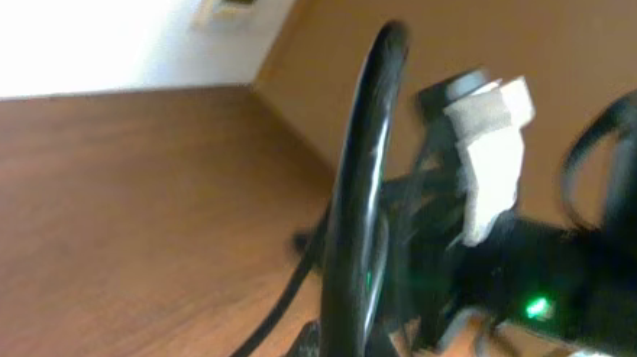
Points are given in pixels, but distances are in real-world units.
[INFO] direct distance point column 16, row 354–point column 207, row 247: 25.8 centimetres
[INFO] distance point column 314, row 142 to point column 468, row 42: 39.4 centimetres
[INFO] range to point column 112, row 32: 73.2 centimetres
[INFO] nearest to cam (point column 207, row 247|point column 314, row 142): point column 207, row 247
[INFO] depth separation point column 58, row 35 to point column 242, row 77: 39.4 centimetres
[INFO] range to point column 468, row 42: 79.6 centimetres
